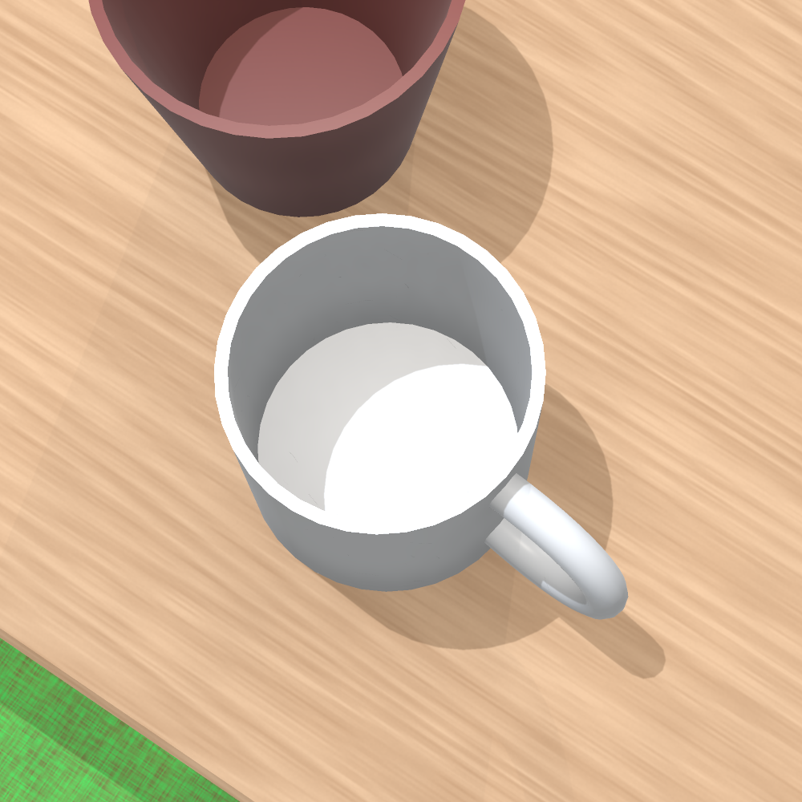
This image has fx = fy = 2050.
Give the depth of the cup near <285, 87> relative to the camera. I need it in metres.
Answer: About 0.551 meters
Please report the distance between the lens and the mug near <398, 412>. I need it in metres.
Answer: About 0.529 meters
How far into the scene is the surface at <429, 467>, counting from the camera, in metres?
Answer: About 0.525 meters
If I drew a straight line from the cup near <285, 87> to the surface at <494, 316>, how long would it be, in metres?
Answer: About 0.107 meters
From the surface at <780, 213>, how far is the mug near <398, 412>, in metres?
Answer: About 0.116 meters
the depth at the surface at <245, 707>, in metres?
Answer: About 0.515 meters
